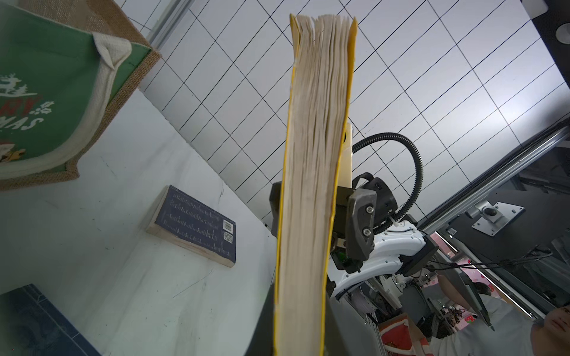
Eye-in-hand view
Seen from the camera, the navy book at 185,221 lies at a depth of 16.1 inches.
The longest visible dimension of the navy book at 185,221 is 7.2 inches.
